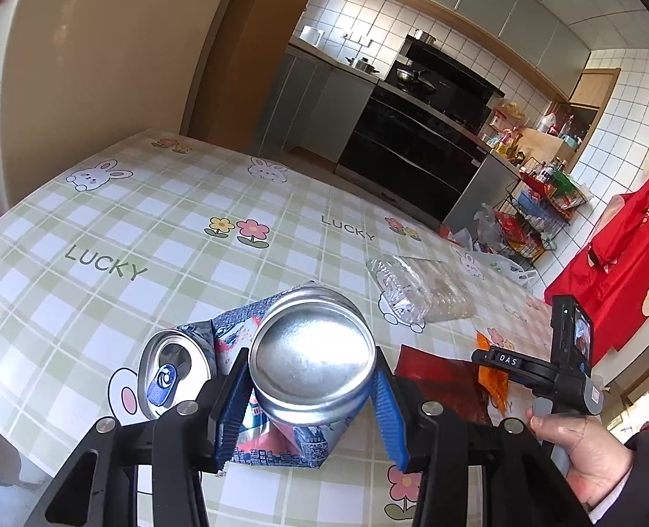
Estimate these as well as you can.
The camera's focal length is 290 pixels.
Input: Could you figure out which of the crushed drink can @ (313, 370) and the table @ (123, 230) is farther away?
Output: The table
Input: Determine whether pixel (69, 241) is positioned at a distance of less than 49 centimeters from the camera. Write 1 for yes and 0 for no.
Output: 1
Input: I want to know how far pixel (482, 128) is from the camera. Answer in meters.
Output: About 1.965 meters
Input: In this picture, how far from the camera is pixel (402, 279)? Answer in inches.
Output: About 13.9 inches
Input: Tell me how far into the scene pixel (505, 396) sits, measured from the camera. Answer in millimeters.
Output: About 286 millimeters
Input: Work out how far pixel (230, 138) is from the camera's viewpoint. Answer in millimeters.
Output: About 789 millimeters
